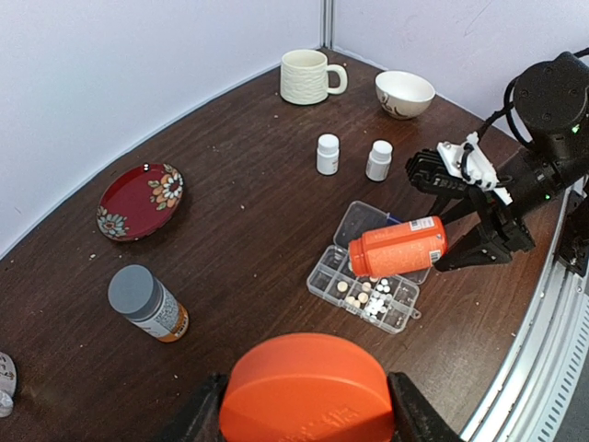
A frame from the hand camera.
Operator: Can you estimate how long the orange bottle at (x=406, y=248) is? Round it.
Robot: ~10 centimetres.
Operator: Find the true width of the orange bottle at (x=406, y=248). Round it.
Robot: ~5 centimetres.
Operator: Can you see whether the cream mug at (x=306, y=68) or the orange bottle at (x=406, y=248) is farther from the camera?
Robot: The cream mug.
